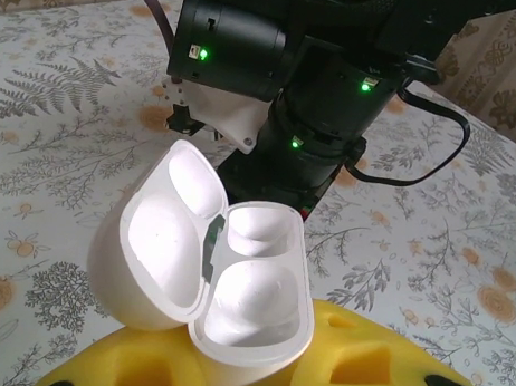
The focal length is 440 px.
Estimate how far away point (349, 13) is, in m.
0.199
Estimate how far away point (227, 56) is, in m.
0.214
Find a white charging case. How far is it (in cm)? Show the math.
Position in the image: (164, 269)
Endpoints: (115, 207), (312, 333)
Size in pixels = sqrt((312 - 115)**2 + (333 - 207)**2) = 234 px
Real size ~ 3.8 cm
Distance from the camera = focal length * real size / size in pixels = 440 * 3.8 / 234 = 7.1 cm
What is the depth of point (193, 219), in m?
0.090
